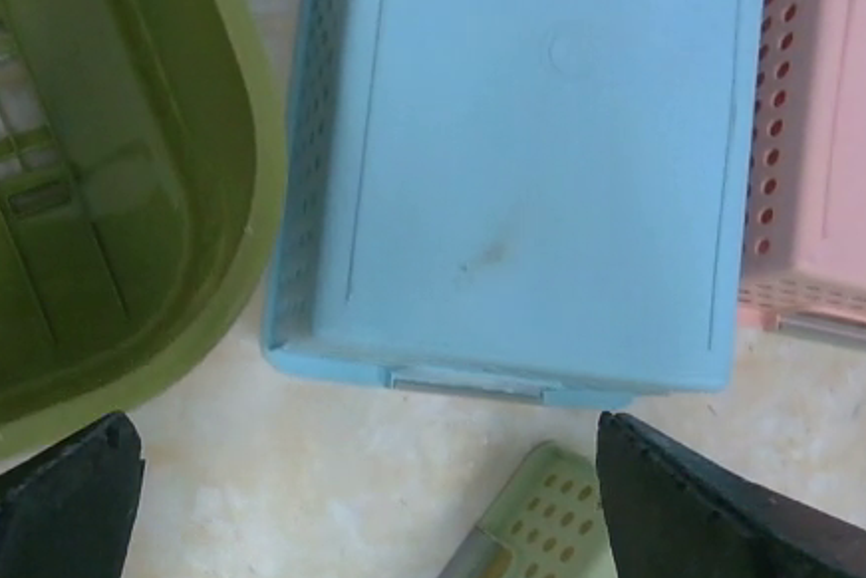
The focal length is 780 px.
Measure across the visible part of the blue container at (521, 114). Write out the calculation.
Real size ≈ 20.6 cm
Edge pixels: (293, 100), (748, 138)
Size in the image = √((748 − 293)² + (138 − 100)²) = 457 px
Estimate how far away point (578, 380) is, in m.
0.34
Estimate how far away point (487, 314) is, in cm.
31.0
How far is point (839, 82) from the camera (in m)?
0.36
